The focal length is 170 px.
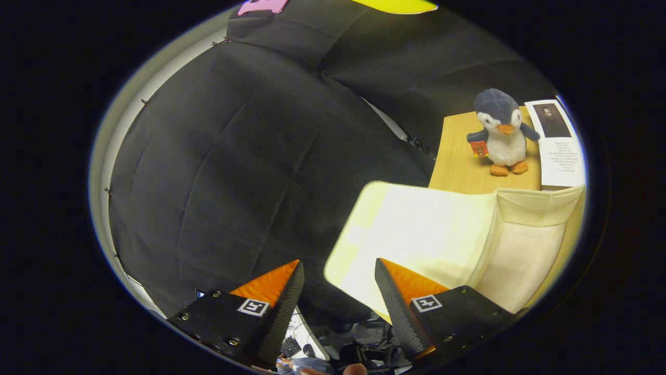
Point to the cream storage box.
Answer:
(415, 228)

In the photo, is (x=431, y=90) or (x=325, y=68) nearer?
(x=431, y=90)

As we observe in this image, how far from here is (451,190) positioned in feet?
1.34

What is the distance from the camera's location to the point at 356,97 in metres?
0.72

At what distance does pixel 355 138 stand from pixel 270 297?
2.553ft

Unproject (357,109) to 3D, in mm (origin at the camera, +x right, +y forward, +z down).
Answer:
(92, 731, -468)

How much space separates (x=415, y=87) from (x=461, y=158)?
373 millimetres

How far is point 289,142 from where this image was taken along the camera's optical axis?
64.4cm

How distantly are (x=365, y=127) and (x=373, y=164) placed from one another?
213 millimetres

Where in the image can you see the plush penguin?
(500, 132)

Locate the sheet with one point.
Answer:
(559, 150)

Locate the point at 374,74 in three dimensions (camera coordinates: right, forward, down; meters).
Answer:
(0.147, 0.526, -0.567)

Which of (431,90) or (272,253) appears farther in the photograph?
(272,253)

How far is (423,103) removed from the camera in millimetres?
558

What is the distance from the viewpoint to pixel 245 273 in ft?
1.96

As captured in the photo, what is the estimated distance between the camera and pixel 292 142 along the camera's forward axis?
2.128ft

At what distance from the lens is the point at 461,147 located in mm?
426

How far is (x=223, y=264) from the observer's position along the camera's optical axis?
54.9 cm

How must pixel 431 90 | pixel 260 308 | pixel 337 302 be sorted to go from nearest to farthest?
pixel 260 308
pixel 431 90
pixel 337 302

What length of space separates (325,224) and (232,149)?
1.768ft
